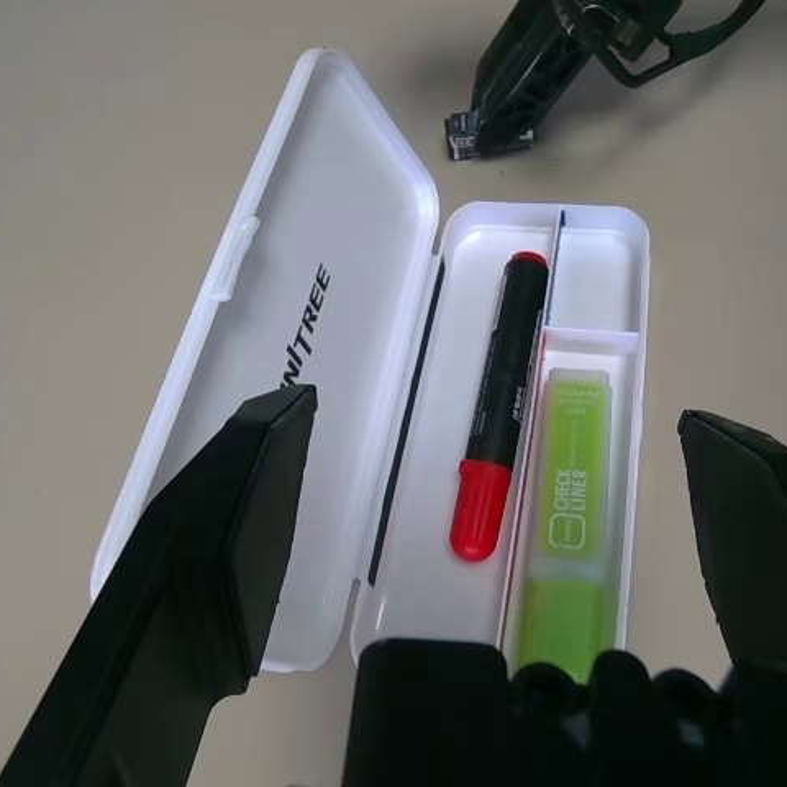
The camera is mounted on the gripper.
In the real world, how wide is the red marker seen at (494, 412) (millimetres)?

around 17 mm

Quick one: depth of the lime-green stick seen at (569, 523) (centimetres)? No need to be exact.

around 22 cm

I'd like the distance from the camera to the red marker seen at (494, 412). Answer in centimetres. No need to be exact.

around 24 cm

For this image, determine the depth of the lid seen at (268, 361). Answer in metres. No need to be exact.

around 0.20 m

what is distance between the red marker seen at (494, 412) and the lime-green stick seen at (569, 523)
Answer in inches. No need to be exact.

around 2 in

